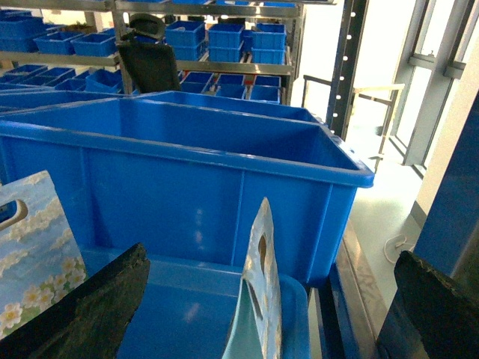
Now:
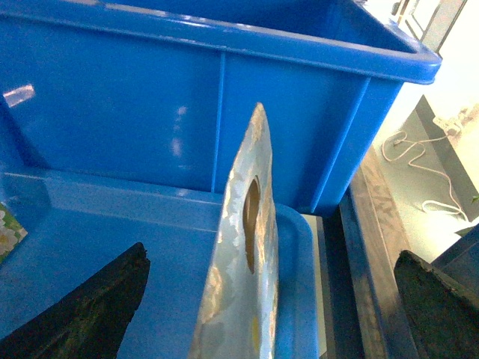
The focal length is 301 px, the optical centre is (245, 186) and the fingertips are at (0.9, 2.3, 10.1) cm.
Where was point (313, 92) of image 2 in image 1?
[300, 194]
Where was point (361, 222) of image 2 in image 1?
[344, 288]
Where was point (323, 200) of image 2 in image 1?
[314, 272]
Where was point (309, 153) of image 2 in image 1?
[300, 235]
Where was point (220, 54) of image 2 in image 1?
[241, 172]
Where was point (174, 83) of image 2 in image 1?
[210, 189]
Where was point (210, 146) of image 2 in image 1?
[231, 232]
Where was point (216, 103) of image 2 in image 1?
[237, 202]
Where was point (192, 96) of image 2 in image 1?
[221, 198]
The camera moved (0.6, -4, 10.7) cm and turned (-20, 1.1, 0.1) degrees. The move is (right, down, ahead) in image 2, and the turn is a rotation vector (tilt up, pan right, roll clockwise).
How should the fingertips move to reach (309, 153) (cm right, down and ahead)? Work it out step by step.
Same point in image 1: (300, 235)
Lens distortion: small
With the camera's turn undone = (300, 235) rotated by (20, -1.1, -0.1) degrees = (294, 129)
Shift in y = 129 - 153 = -24 px
Pixels from centre = 129 - 186 = -57 px
Depth = (focal length * move down - pixels from centre * move ahead) / shift = (301 * (-4) - (-57) * 10.7) / (-24) = (-1204 - (-609.9)) / (-24) = -594.1 / (-24) = 24.8 cm
Right of the camera = (x - centre x) * depth / focal length = (309 - 245) * 24.8 / 301 = 5.3 cm
Down from the camera = (y - centre y) * depth / focal length = (153 - 186) * 24.8 / 301 = -2.7 cm
From the fingertips = (right, down, depth) - fingertips = (5.3, -2.7, 24.8) - (0.9, 2.3, 10.1) = (4.4, -5.0, 14.7) cm
Between the fingers? no
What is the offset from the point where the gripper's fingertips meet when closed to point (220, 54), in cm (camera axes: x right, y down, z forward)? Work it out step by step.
Same point in image 1: (241, 172)
Lens distortion: small, but the parallax is too slight for a reliable depth
Depth ≈ 19.7 cm
Right of the camera = (x - centre x) * depth / focal length = (220 - 245) * 19.7 / 301 = -1.6 cm
Down from the camera = (y - centre y) * depth / focal length = (54 - 186) * 19.7 / 301 = -8.6 cm
From the fingertips = (right, down, depth) - fingertips = (-1.6, -8.6, 19.7) - (0.9, 2.3, 10.1) = (-2.5, -10.9, 9.6) cm
Between the fingers? no
